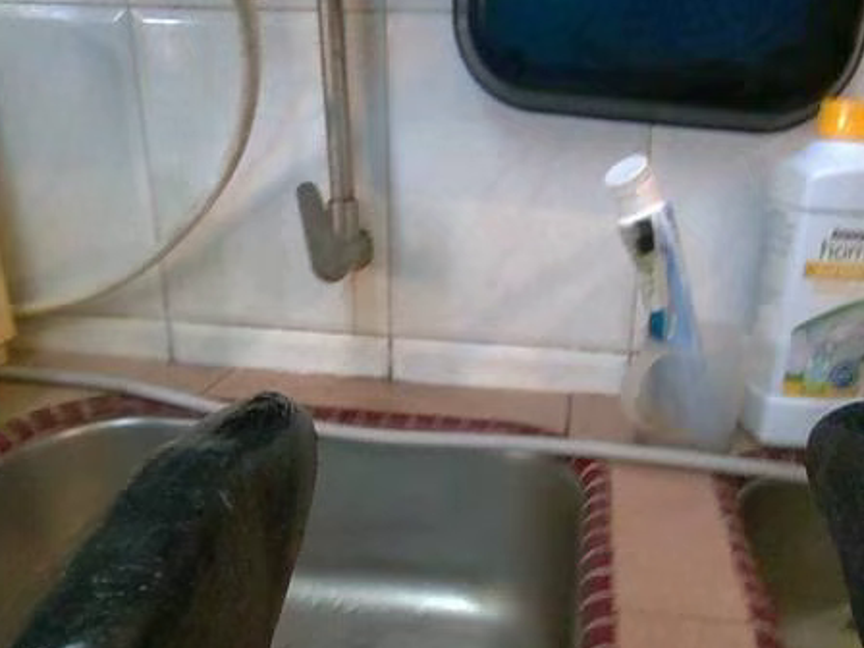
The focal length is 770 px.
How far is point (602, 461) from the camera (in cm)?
51.2
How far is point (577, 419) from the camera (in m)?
0.573
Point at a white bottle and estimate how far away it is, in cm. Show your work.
Position in the image: (841, 193)
Edge pixels: (790, 447), (859, 101)
Apparent size = √((859 - 790)² + (447 - 101)²) = 353 px
Actual size ≈ 22.6 cm
Distance from the camera = focal length · actual size / apparent size = 770 · 22.6 / 353 = 49.3 cm
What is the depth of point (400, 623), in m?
0.589
